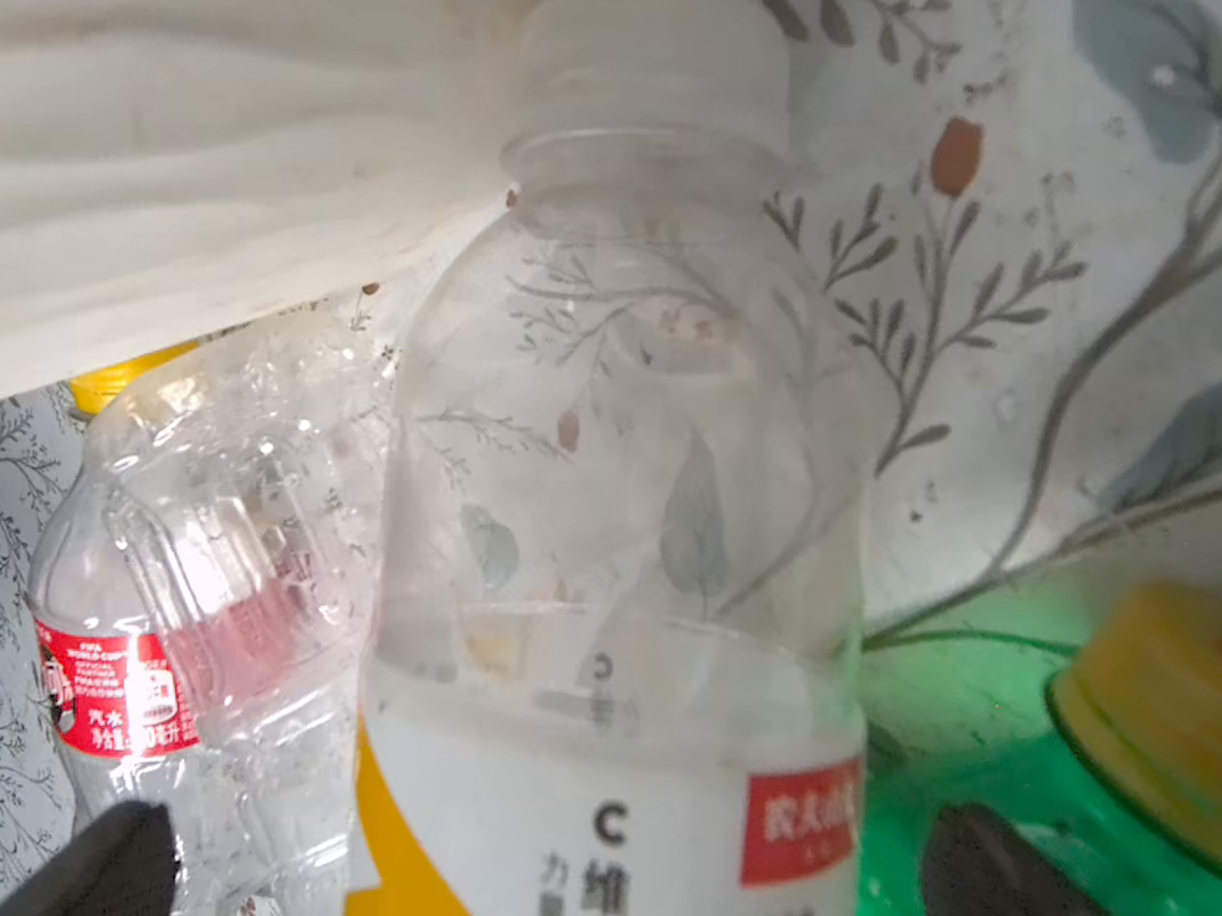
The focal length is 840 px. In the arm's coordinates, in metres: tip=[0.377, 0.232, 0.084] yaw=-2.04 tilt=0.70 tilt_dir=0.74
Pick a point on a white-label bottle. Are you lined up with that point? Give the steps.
White-label bottle: pixel (603, 741)
Spot straight below the gripper: (542, 849)
Gap right in the picture ≈ 0.008 m
Gap up in the picture ≈ 0.016 m
Picture right, in the arm's axes = (cos(yaw), sin(yaw)) = (cos(-2.04), sin(-2.04)) = (-0.452, -0.892)
Picture up, in the arm's axes = (-sin(yaw), cos(yaw)) = (0.892, -0.452)
Move = gap right × picture right + gap up × picture up = 0.008 × (-0.452, -0.892) + 0.016 × (0.892, -0.452) = (0.011, -0.014) m
New position = tip + move = (0.377, 0.232) + (0.011, -0.014) = (0.388, 0.218) m
Distance to move = √(0.011² + (-0.014)²) = 0.018 m
Lined up (within 0.02 m)? 0.018 < 0.02, so yes
